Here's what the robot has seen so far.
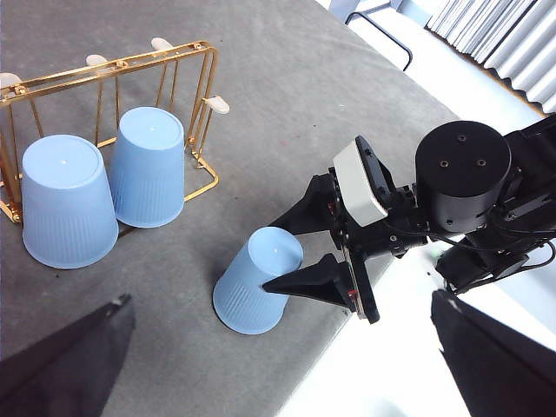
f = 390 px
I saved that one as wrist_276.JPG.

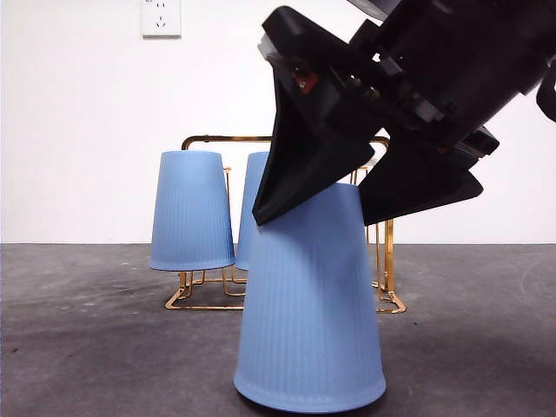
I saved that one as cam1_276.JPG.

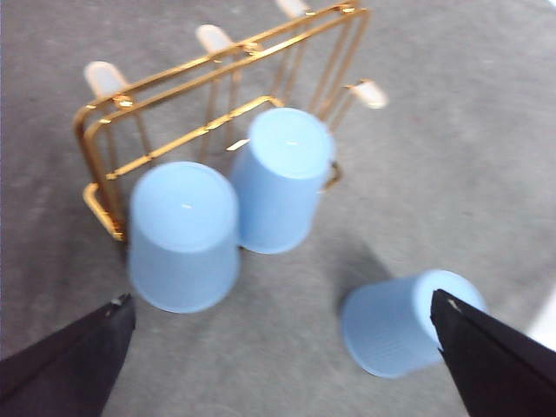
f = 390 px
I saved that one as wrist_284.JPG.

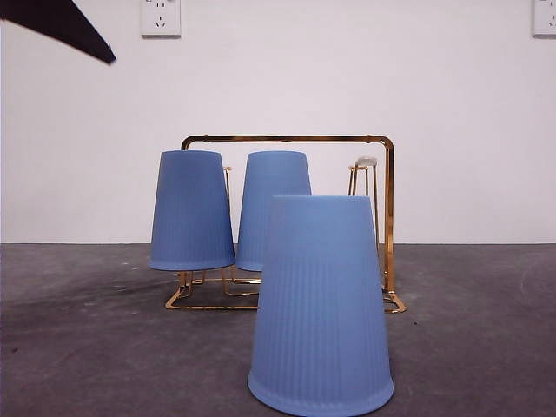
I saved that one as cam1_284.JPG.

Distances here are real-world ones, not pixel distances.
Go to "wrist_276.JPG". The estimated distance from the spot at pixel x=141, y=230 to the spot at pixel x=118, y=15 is 0.448m.
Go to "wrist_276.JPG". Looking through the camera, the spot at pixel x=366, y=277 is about 0.328m away.
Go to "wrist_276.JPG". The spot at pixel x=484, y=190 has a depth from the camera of 0.262m.
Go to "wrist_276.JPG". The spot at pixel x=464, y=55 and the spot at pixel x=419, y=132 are 3.149m apart.
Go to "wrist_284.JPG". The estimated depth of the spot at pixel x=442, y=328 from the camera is 0.115m.
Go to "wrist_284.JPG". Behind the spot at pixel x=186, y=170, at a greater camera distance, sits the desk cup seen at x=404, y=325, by 0.059m.
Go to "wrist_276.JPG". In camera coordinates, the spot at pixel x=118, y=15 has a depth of 0.697m.
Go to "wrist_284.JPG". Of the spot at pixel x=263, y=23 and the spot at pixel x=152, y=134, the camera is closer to the spot at pixel x=152, y=134.
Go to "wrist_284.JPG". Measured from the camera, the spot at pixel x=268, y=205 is 0.275m away.
